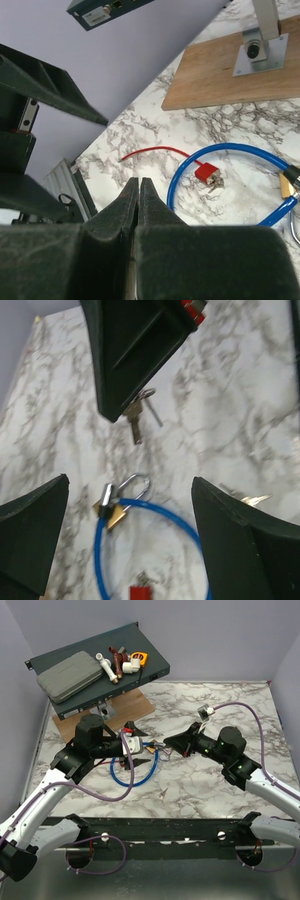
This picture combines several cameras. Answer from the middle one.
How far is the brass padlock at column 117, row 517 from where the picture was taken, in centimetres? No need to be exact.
It's 43 cm away.
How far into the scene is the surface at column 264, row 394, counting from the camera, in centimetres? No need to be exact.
I'd say 44 cm.
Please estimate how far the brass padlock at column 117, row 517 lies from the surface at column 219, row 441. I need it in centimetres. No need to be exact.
I get 22 cm.
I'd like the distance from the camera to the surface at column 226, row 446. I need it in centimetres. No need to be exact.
42 cm, roughly.
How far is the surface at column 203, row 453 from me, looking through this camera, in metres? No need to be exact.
The camera is 0.43 m from the surface at column 203, row 453.
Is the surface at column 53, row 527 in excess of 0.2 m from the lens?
nope
